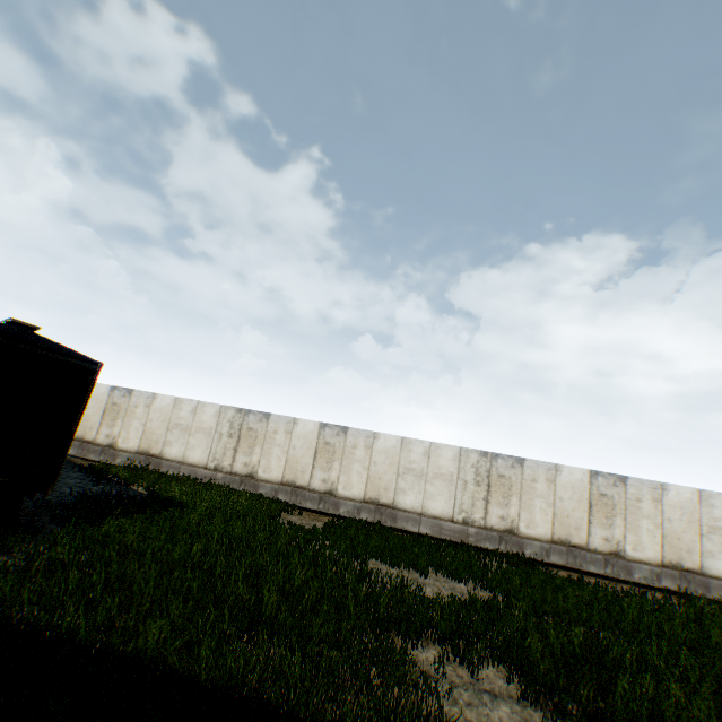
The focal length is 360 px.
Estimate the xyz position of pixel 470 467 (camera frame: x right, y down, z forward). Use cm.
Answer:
(448, 443, 1474)

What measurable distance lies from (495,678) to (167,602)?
5.48 metres

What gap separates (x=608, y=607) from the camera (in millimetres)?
9616

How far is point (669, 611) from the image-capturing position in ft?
31.7

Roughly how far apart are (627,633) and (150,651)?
9487 millimetres

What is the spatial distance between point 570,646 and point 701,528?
36.4ft

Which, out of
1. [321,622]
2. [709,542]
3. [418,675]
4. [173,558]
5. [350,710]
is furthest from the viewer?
[709,542]

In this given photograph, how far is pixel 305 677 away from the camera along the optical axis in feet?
14.8

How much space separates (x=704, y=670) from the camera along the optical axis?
22.6ft

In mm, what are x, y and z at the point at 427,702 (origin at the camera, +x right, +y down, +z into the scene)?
(944, 4860, 5082)

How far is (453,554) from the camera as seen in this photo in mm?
11847

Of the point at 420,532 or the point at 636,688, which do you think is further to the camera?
the point at 420,532

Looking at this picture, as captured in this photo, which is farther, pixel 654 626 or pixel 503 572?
pixel 503 572

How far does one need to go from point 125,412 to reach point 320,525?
11436 millimetres

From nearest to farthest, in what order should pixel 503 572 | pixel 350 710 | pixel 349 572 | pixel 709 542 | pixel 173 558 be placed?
1. pixel 350 710
2. pixel 173 558
3. pixel 349 572
4. pixel 503 572
5. pixel 709 542

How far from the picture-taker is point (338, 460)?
51.2 feet

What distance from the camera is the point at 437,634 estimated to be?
6655 mm

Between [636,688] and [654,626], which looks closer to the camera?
[636,688]

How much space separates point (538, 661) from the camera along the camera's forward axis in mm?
6110

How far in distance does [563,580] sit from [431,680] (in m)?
8.53

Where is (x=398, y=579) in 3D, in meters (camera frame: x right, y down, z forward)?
(0.99, 5.84, 9.54)

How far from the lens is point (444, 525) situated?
14.3m

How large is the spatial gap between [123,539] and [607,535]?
15.6 metres
